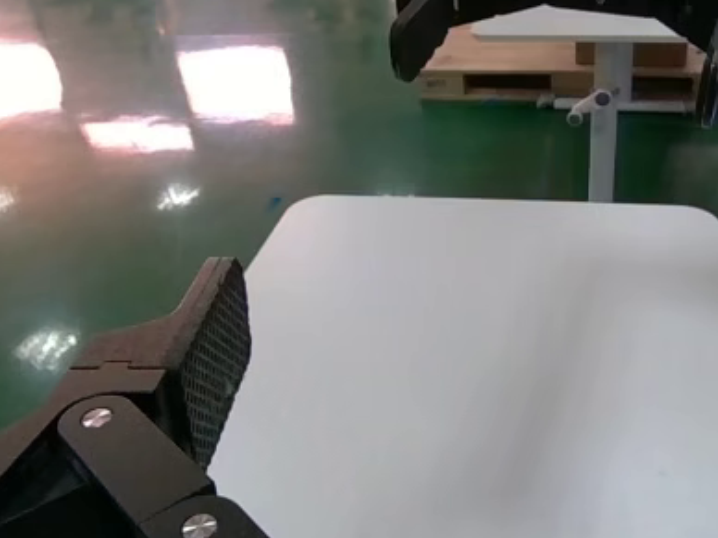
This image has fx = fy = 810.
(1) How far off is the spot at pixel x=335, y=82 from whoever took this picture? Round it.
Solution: Maybe 321 centimetres.
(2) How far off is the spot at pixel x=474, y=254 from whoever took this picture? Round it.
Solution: Maybe 89 centimetres.
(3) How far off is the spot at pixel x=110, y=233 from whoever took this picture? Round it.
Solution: Maybe 243 centimetres.
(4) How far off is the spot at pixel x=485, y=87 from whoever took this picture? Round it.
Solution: Maybe 304 centimetres.
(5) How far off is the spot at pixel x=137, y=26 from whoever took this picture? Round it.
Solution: Maybe 375 centimetres.
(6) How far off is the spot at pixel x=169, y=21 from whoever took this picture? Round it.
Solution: Maybe 380 centimetres.
